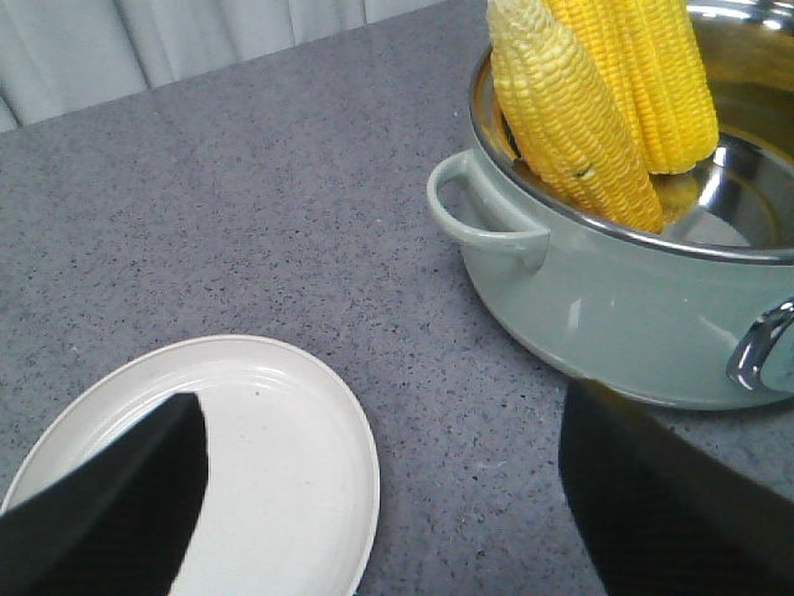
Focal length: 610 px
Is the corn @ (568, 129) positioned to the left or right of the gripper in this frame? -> right
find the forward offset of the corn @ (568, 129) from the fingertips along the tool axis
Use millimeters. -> 175
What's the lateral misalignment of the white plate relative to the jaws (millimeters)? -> 47 to the left
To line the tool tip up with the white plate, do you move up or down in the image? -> down
